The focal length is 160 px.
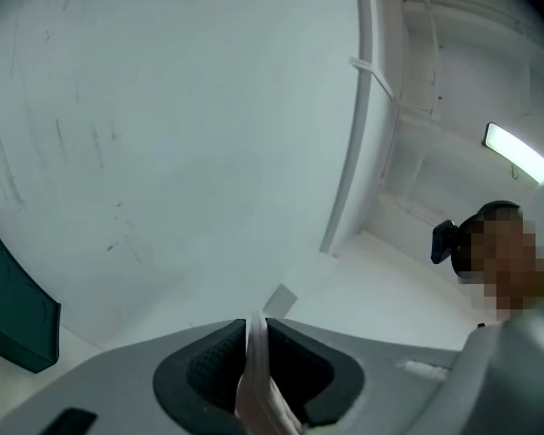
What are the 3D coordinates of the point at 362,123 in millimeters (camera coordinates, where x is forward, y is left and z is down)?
(828, -536, -565)

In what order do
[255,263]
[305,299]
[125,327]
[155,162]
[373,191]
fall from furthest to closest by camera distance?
[373,191] → [305,299] → [255,263] → [125,327] → [155,162]

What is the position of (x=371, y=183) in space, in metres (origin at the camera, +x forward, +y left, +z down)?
(1.480, -0.992, -0.359)

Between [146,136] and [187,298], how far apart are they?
1.632 ft

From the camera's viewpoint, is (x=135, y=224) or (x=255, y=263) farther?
(x=255, y=263)

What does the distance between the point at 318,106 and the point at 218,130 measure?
0.448 m

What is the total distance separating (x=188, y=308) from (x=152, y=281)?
0.218 m

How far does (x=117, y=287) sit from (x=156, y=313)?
17.7cm

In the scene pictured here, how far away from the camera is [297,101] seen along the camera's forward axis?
0.483 m

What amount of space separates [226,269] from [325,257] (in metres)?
0.980

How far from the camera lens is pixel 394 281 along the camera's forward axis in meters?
1.342

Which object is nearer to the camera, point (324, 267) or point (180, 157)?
point (180, 157)

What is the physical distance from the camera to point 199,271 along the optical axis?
46.2cm

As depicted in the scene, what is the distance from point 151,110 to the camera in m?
0.226

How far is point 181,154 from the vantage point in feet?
0.999

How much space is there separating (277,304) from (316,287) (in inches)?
13.86

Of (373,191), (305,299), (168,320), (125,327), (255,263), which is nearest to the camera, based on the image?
(125,327)

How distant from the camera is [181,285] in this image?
0.425 m

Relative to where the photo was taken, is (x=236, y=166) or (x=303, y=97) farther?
(x=303, y=97)

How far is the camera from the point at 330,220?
3.943 feet

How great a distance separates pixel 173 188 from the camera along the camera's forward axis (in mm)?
320

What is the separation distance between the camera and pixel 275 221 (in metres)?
0.666

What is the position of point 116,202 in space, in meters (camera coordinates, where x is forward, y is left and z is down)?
(0.234, 0.303, -0.040)
